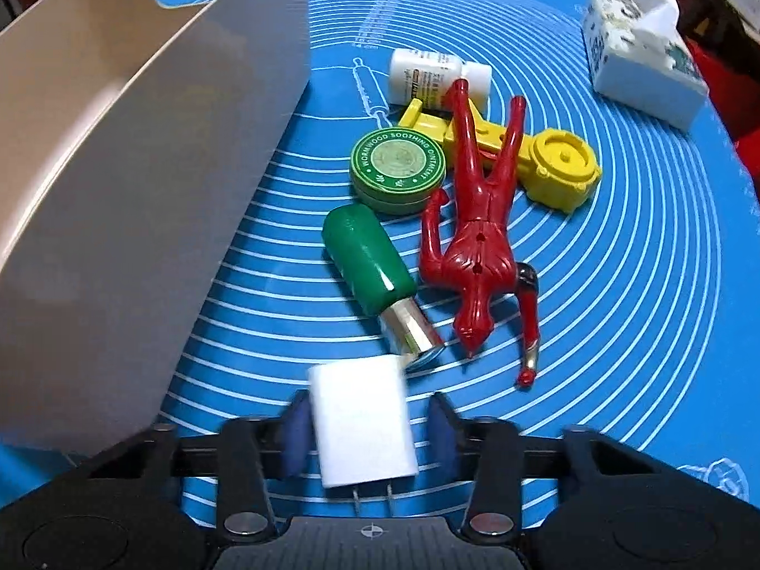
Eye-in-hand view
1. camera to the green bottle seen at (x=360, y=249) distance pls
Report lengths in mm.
Approximately 178 millimeters.
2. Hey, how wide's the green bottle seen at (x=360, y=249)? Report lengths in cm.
2.4 centimeters, roughly.
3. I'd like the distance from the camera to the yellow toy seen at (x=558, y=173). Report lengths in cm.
The camera is 19.6 centimeters from the yellow toy seen at (x=558, y=173).
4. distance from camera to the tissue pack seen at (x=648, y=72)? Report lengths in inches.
Approximately 8.7 inches.
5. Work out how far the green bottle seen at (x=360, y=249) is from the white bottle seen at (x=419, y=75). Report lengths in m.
It's about 0.124 meters.
